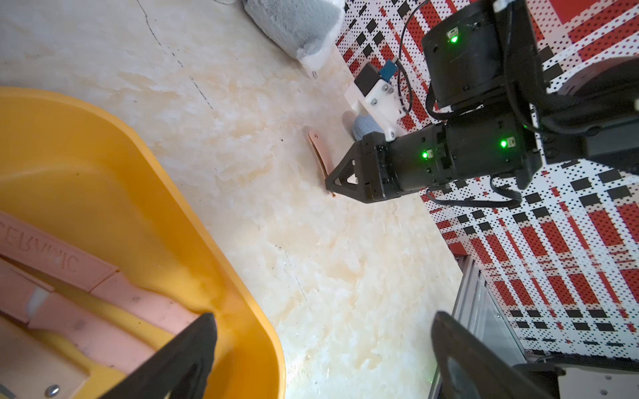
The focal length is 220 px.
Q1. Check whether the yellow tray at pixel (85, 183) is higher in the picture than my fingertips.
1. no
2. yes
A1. 2.

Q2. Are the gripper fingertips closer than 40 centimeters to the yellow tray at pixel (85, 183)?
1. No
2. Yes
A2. 2.

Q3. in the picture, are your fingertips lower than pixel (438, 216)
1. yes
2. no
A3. 1.

